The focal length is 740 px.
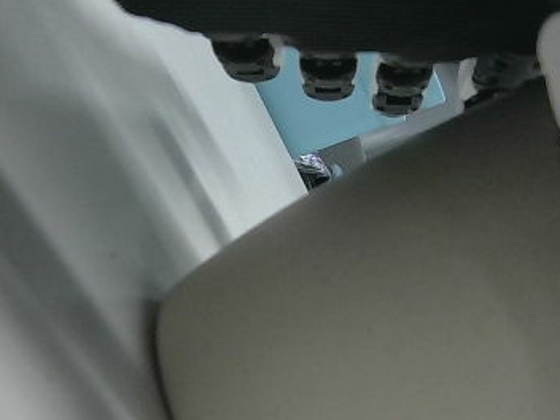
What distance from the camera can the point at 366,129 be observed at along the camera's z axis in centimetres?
53.9

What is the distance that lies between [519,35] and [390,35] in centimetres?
1.6

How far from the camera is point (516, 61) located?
11.3cm

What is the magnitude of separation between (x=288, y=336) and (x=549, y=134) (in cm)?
5.2

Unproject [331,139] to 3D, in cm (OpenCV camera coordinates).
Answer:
(3.8, -5.2, 54.2)

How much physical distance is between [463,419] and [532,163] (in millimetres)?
40

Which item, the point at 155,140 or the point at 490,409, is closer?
the point at 490,409

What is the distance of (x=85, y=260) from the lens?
139 millimetres

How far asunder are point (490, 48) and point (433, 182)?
26mm

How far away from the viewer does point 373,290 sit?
0.112 m

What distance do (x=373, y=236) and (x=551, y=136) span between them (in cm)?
3.0

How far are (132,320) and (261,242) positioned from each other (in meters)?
0.034

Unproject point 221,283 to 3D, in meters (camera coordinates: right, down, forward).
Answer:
(-0.010, 0.013, 0.134)

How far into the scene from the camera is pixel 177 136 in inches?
9.71

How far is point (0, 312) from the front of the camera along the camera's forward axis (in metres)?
0.106

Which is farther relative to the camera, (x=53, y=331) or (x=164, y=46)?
(x=164, y=46)

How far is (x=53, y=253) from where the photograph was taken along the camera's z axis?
0.422 ft

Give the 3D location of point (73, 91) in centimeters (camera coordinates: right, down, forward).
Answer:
(-4.7, -2.7, 17.3)

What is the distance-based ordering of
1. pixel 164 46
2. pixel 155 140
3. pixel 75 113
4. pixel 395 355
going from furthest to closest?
1. pixel 164 46
2. pixel 155 140
3. pixel 75 113
4. pixel 395 355

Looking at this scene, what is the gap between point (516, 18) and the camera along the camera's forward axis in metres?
0.086

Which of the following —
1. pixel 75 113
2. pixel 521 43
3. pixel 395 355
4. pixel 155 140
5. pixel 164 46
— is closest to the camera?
pixel 521 43

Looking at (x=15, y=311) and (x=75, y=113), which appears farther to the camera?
(x=75, y=113)

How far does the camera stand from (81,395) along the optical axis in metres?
0.117
